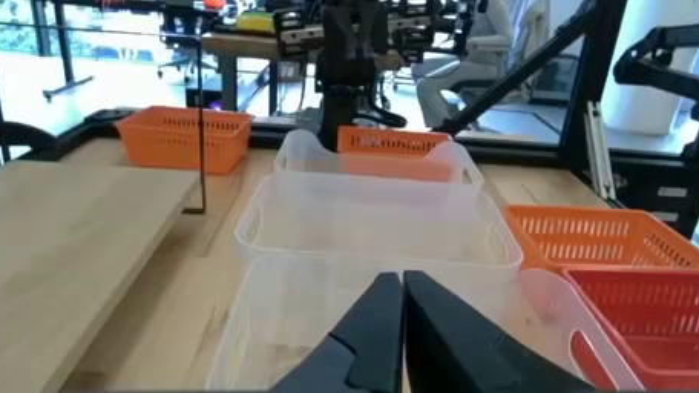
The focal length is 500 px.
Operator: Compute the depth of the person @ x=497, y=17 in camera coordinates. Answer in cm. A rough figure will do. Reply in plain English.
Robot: Around 231 cm.
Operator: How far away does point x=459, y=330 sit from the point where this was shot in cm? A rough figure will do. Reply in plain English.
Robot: Depth: 8 cm.
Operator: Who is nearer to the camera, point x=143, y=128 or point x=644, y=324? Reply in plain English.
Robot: Point x=644, y=324 sits closer.
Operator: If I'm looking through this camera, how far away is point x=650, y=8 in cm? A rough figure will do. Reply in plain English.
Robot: 324 cm from the camera.
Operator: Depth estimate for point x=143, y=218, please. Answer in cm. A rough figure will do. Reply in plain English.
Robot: Looks like 41 cm.
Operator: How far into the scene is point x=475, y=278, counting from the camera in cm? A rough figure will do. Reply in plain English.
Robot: 33 cm or so.
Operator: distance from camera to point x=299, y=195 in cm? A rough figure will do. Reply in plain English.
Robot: About 47 cm from the camera.
